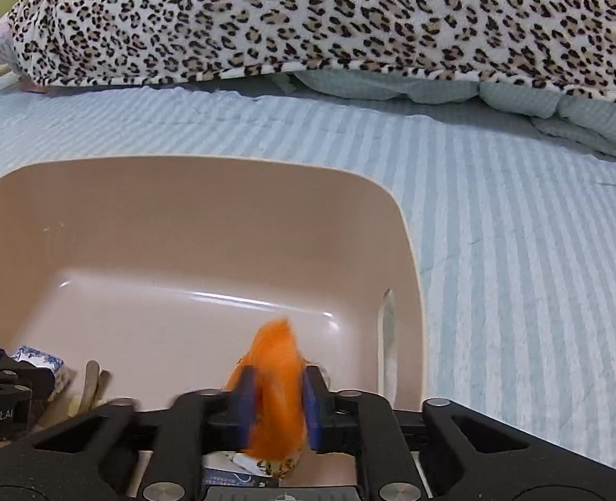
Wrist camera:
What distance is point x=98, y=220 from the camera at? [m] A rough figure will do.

0.28 m.

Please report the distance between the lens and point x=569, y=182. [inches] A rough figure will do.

18 in.

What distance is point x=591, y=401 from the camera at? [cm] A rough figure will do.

23 cm.

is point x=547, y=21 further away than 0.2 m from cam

Yes.

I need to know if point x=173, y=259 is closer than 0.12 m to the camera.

No.

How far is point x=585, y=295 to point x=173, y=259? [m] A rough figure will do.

0.37 m.

